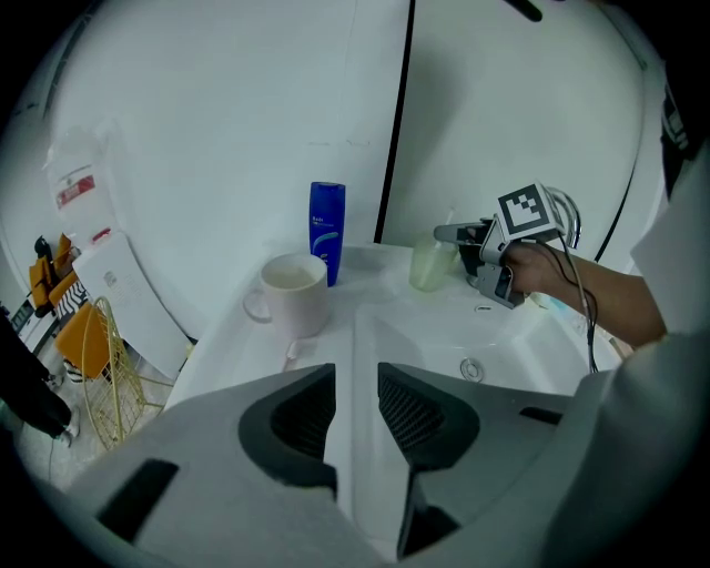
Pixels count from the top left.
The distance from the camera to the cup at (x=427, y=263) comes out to 0.291 m.
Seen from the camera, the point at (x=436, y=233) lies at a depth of 0.281 m.
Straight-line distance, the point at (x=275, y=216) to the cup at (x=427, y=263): 0.331 m.
